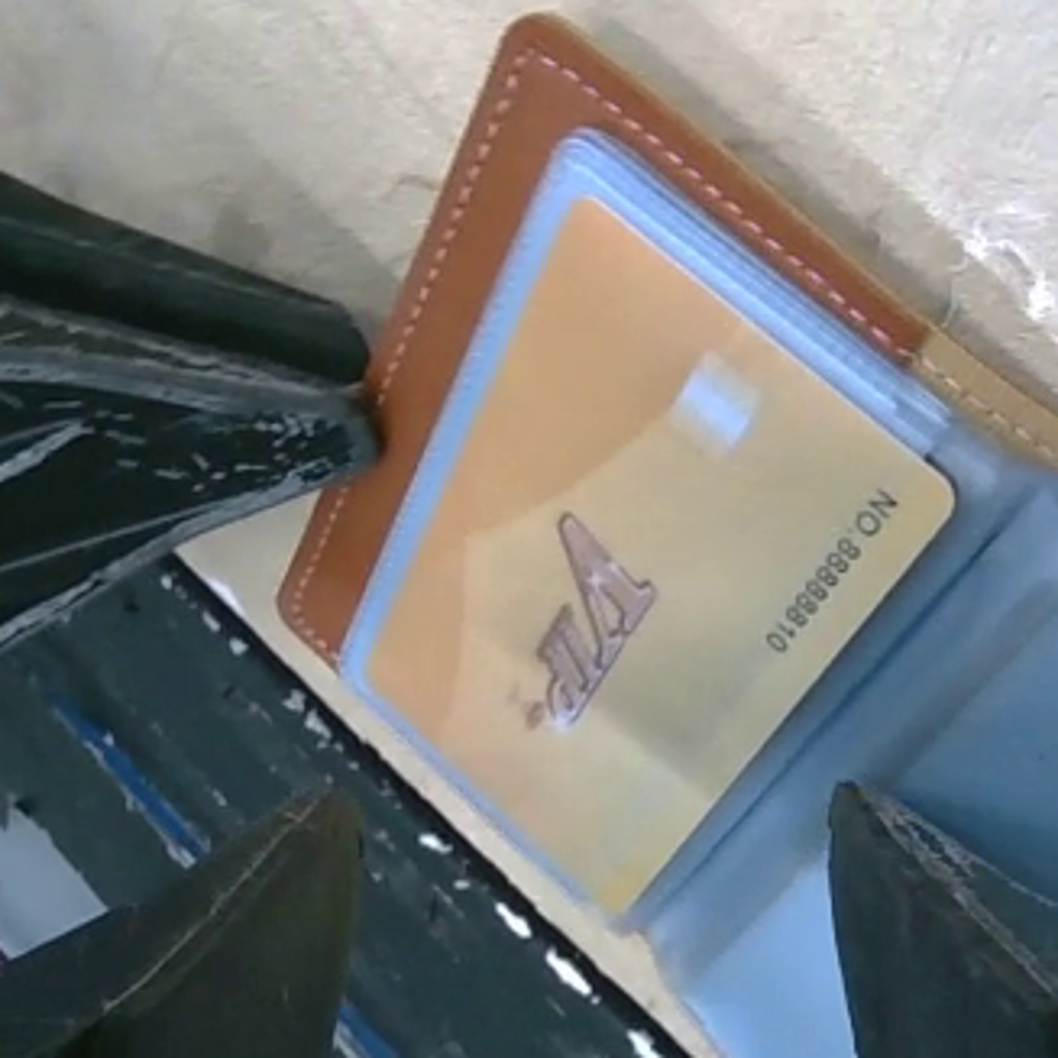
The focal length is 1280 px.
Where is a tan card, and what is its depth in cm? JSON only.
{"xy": [671, 522], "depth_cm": 15.0}
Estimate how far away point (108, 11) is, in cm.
21.2
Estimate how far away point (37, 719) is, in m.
0.311
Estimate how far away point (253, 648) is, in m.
0.247
